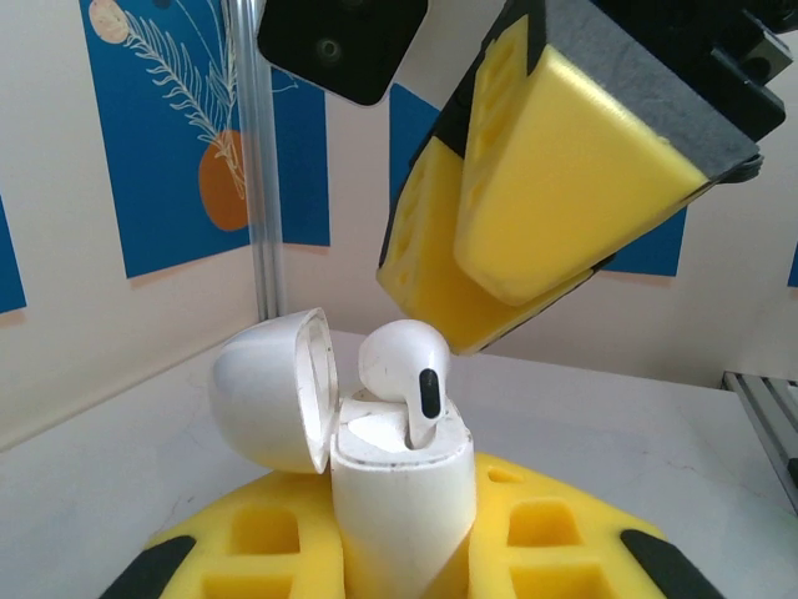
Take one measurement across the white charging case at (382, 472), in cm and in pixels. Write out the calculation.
True size ~ 4.0 cm
Edges: (258, 326), (453, 555)
Size in pixels = sqrt((453 - 258)**2 + (555 - 326)**2) = 301 px
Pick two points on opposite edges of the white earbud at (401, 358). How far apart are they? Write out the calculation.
True size ~ 1.7 cm
Edges: (378, 329), (443, 412)
Size in pixels = sqrt((443 - 378)**2 + (412 - 329)**2) = 105 px
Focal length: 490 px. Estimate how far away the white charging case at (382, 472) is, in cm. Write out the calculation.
Depth = focal length * true size / size in pixels = 490 * 4.0 / 301 = 6.5 cm
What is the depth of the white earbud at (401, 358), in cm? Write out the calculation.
Depth = focal length * true size / size in pixels = 490 * 1.7 / 105 = 7.9 cm
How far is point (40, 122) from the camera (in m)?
0.517
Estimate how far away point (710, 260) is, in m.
0.630
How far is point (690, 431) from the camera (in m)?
0.520
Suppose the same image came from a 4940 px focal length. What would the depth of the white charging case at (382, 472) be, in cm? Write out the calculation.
Depth = focal length * true size / size in pixels = 4940 * 4.0 / 301 = 65.6 cm
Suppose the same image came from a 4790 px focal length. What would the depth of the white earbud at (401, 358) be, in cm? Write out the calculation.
Depth = focal length * true size / size in pixels = 4790 * 1.7 / 105 = 77.6 cm
